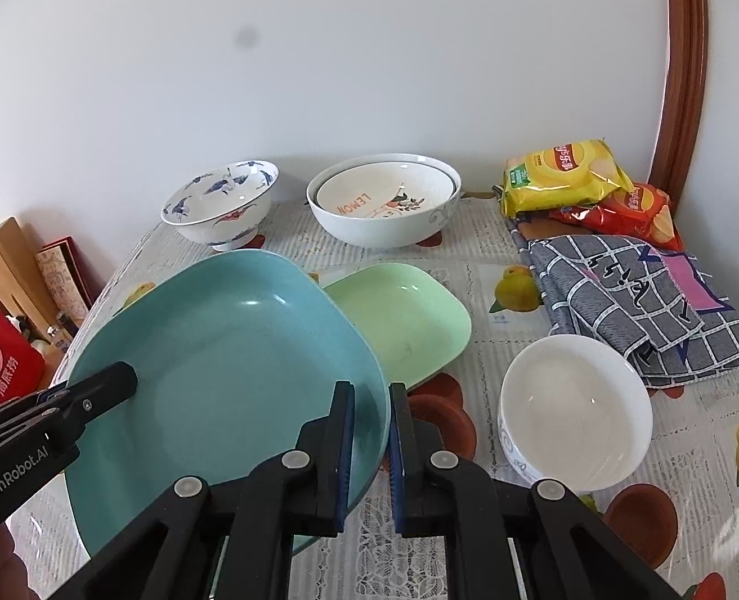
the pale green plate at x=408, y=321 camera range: 13.4 inches
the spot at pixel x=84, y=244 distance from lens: 24.5 inches
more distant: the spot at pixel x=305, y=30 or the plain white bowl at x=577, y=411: The spot at pixel x=305, y=30
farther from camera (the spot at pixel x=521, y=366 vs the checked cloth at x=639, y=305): The checked cloth at x=639, y=305
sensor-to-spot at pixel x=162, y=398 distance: 5.8 inches
